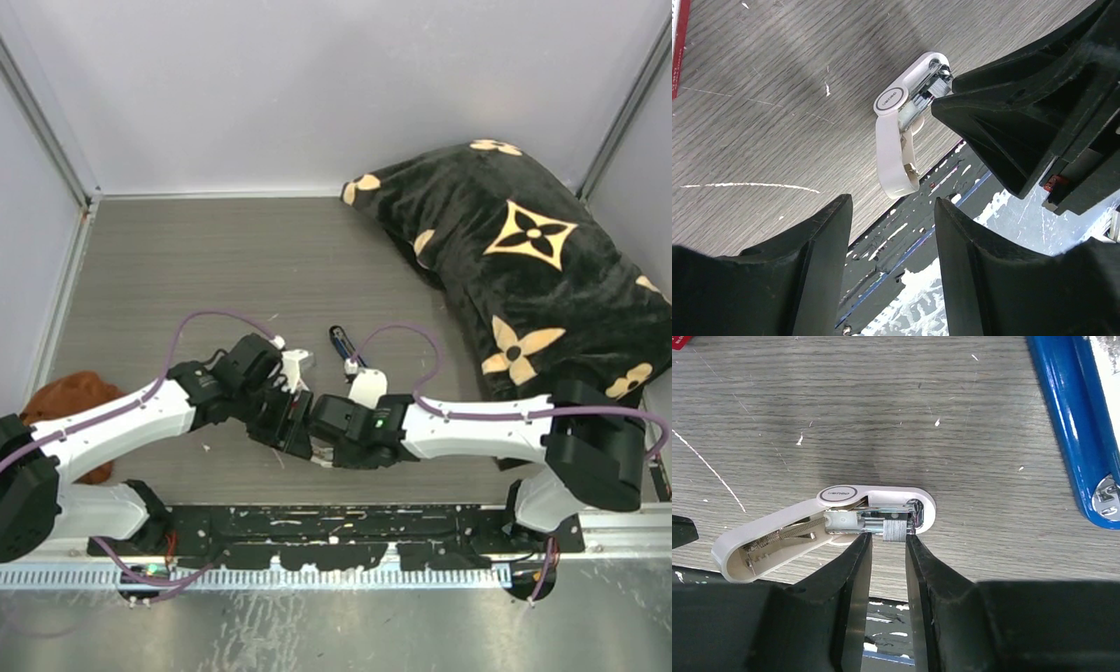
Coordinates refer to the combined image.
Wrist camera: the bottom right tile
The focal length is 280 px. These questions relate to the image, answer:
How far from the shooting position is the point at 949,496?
0.516 ft

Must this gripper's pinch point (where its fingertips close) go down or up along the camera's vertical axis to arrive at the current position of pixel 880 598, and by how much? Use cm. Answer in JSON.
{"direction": "down", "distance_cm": 5.0}

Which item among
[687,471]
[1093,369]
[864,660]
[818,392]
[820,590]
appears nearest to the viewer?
[820,590]

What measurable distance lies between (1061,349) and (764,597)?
134 millimetres

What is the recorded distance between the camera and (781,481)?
6.88 inches

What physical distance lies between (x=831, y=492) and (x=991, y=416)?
0.308ft

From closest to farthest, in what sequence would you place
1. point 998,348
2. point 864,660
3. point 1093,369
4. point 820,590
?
point 820,590, point 1093,369, point 998,348, point 864,660

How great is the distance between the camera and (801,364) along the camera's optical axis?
0.140 m

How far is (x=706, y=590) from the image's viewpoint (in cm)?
3.4

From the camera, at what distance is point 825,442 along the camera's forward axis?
0.515 feet

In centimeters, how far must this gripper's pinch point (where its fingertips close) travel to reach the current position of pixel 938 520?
3.5

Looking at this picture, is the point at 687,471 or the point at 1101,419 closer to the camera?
the point at 1101,419

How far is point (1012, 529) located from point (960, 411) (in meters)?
0.074

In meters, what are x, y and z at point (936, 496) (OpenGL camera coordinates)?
(0.026, 0.006, -0.159)

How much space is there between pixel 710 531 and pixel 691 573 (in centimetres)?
5.9

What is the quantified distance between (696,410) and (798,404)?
6.7cm

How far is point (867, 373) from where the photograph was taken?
13.6 cm

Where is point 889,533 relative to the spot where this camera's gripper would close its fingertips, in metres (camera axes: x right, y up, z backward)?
(0.001, 0.003, -0.007)

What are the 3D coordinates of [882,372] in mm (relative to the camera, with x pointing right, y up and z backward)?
(-5, 66, -134)

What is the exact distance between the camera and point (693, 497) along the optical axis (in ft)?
0.640

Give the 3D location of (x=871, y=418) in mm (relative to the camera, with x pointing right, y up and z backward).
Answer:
(-11, 47, -146)

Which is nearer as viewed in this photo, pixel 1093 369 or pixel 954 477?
pixel 1093 369

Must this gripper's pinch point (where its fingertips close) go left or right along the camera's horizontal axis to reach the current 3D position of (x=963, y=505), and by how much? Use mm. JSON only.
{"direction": "right", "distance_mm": 43}

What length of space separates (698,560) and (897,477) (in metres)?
0.188

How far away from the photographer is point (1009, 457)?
0.141 meters

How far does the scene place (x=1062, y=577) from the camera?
0.167 metres

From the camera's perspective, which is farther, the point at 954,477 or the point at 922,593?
the point at 954,477
